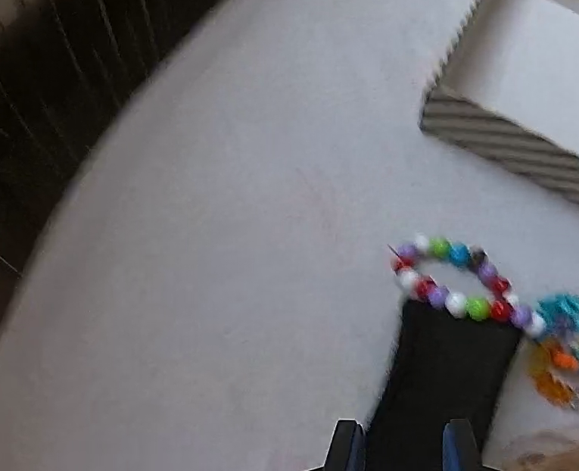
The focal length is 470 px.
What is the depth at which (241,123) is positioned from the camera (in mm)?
262

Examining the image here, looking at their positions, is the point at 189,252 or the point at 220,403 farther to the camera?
the point at 189,252

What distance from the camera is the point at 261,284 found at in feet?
0.712

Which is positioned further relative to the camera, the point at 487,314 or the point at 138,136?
the point at 138,136

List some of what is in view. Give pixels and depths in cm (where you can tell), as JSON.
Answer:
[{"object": "black fuzzy band", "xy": [443, 405]}, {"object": "round-bead bracelet", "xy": [455, 284]}, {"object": "striped shallow tray", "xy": [527, 151], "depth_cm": 22.6}]

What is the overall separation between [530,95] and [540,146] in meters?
0.080

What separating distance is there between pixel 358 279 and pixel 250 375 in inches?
2.65

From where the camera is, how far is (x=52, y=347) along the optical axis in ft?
0.680

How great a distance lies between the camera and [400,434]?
15.9 centimetres

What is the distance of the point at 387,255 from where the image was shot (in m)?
0.222

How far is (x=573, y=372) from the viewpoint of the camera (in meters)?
0.185

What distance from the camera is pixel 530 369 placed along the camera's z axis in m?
0.190

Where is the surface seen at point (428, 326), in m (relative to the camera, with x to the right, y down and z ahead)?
(0.057, 0.037, 0.183)

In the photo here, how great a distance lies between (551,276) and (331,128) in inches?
5.71

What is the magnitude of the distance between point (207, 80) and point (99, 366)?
0.578 ft

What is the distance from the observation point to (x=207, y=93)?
27.4 centimetres

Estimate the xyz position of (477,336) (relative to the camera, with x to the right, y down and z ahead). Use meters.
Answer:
(0.075, 0.040, 0.171)

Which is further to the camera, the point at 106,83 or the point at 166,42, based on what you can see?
the point at 166,42
